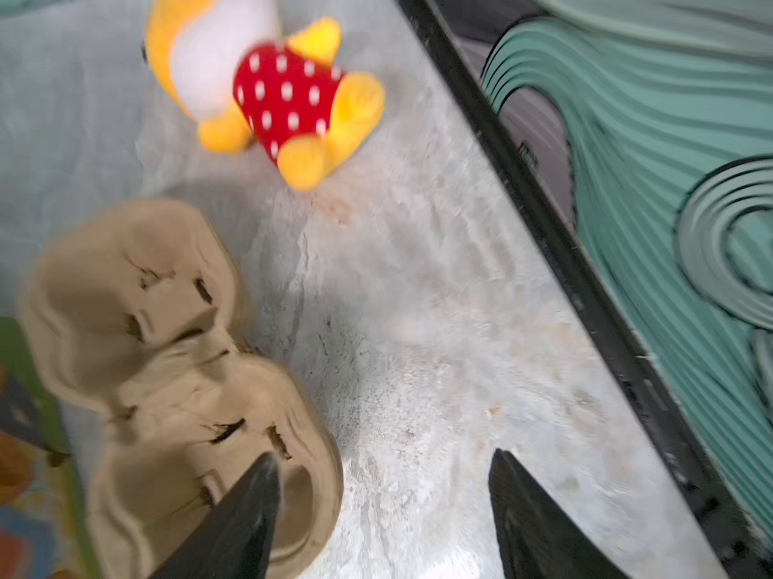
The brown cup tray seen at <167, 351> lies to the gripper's left.
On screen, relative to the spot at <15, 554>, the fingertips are higher.
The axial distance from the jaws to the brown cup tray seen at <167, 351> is 0.083 meters.
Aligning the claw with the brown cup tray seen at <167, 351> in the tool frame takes 0.116 meters to the left and 0.023 meters down.
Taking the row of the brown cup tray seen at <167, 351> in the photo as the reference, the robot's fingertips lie below it.
